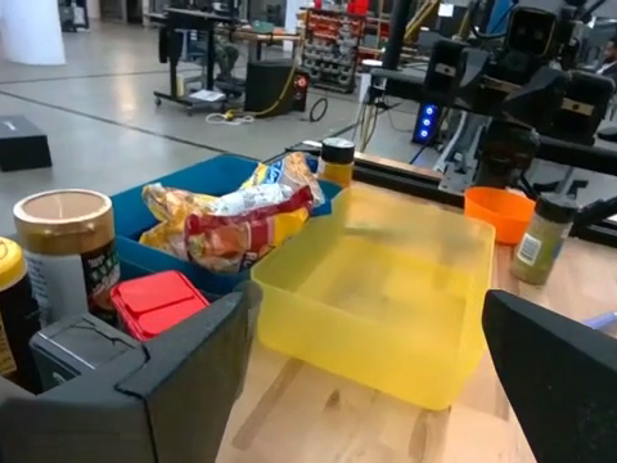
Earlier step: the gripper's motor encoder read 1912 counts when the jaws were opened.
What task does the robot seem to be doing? It seems to be picking up or moving items and containers on a table, with its open gripper near the yellow bin.
What distance is there between point x=172, y=322 and the yellow bin at x=379, y=305? (in metres) Number only. 0.24
Is point x=172, y=322 out past 0.1 meters from the camera? Yes.
what is distance of point x=35, y=180 to the camera
(in metres) Number only. 2.59
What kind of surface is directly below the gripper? It is a light wooden tabletop.
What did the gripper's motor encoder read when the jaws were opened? 1912 counts
Would you say the yellow bin at x=379, y=305 or point x=325, y=362 is farther from the camera? yellow bin at x=379, y=305
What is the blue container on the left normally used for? It is normally used for holding or storing items.
